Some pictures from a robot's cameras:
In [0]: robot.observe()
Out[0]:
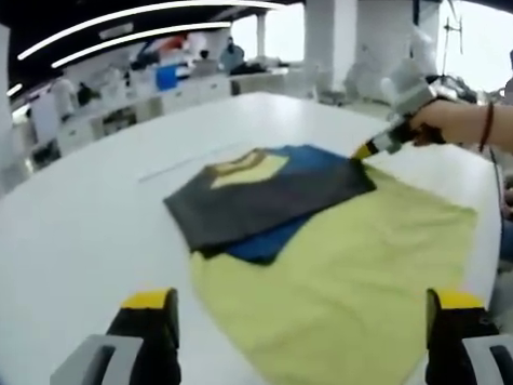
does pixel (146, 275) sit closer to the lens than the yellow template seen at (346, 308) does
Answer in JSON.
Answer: {"value": false}
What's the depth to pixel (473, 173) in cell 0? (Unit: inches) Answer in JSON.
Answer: {"value_in": 13.5}
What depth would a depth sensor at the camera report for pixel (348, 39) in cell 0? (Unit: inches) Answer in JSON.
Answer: {"value_in": 134.8}
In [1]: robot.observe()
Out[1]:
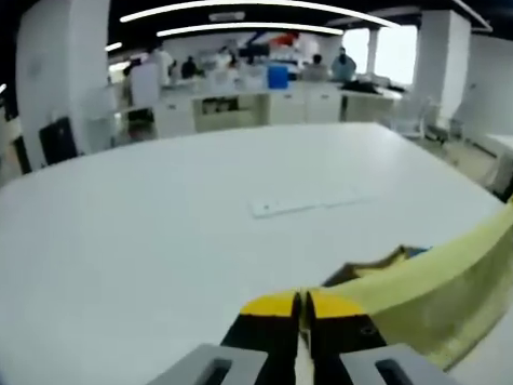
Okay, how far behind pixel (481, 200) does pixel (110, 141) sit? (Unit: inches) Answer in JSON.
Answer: {"value_in": 71.9}
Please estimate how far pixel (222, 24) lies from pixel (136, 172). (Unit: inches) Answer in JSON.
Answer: {"value_in": 249.4}
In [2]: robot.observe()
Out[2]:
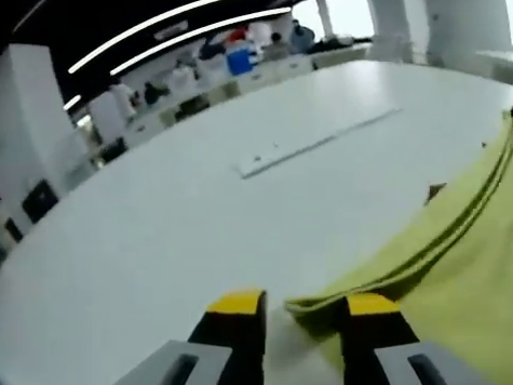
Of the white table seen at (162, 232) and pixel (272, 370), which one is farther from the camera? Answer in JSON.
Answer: {"value": "white table seen at (162, 232)"}
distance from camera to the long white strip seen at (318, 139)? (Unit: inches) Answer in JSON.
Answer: {"value_in": 11.1}
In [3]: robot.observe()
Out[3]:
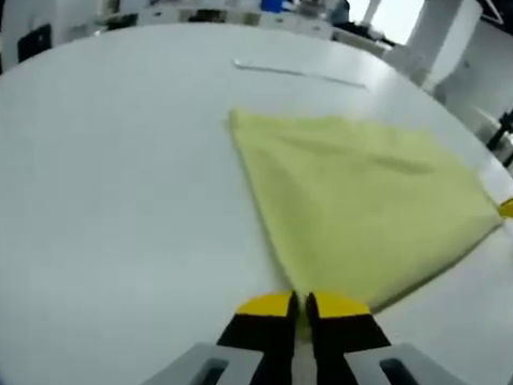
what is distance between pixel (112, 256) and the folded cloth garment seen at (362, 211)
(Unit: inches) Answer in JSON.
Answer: {"value_in": 7.3}
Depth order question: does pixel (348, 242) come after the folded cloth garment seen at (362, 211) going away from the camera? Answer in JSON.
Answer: {"value": false}
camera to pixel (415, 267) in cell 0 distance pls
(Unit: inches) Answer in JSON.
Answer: {"value_in": 7.9}
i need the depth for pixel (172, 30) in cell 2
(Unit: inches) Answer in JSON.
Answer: {"value_in": 184.2}
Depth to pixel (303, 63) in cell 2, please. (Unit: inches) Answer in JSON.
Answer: {"value_in": 80.4}
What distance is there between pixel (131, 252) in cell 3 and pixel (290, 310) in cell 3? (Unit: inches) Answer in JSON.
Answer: {"value_in": 4.0}
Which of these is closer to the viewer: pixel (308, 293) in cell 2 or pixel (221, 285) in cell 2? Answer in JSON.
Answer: {"value": "pixel (308, 293) in cell 2"}
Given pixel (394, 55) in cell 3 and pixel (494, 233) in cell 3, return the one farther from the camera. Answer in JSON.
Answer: {"value": "pixel (394, 55) in cell 3"}
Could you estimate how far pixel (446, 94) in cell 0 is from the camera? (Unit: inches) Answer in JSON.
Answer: {"value_in": 20.0}
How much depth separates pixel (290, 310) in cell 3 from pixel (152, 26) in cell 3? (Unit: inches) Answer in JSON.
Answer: {"value_in": 22.2}
